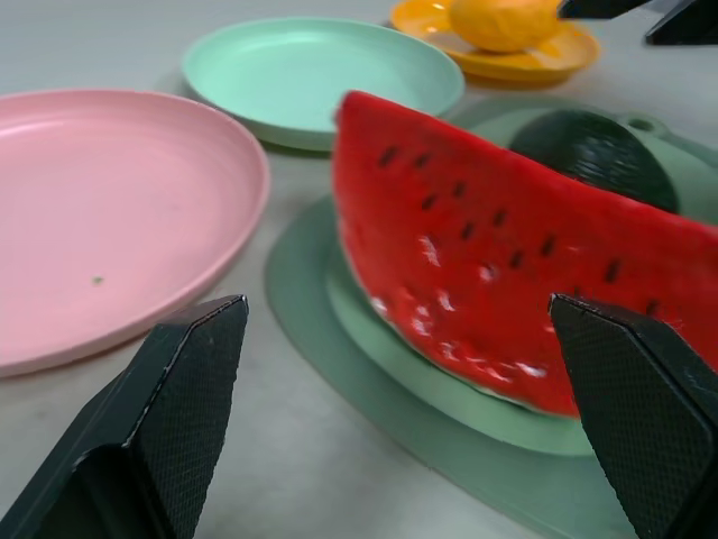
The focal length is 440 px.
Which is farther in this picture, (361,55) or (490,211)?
(361,55)

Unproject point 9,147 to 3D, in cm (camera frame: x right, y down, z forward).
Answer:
(-19.5, -6.9, 24.3)

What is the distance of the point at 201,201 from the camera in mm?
227

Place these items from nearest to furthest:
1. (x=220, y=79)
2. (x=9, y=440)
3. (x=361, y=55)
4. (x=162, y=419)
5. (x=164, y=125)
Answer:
(x=162, y=419)
(x=9, y=440)
(x=164, y=125)
(x=220, y=79)
(x=361, y=55)

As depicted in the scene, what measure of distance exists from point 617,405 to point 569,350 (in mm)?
19

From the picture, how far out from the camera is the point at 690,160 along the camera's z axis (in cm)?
30.5

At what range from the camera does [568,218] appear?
12.4cm

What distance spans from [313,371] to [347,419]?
23 mm

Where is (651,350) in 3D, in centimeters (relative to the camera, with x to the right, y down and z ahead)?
(4.5, 1.2, 6.8)

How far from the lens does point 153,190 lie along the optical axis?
23.2cm

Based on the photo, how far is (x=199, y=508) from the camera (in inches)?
2.88

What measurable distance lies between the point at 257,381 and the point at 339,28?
0.332 meters

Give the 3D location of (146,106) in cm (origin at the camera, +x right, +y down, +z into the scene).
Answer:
(-12.7, -9.9, 26.2)

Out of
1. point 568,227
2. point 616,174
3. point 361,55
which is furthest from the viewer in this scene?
point 361,55

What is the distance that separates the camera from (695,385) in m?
0.061

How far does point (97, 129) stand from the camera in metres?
0.260

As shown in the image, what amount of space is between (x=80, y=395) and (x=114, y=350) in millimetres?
20

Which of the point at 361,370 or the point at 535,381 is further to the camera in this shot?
the point at 361,370

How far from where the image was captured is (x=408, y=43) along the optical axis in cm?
35.7

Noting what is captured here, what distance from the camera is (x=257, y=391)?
163mm

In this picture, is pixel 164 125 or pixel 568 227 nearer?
pixel 568 227

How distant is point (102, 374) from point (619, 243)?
0.178m
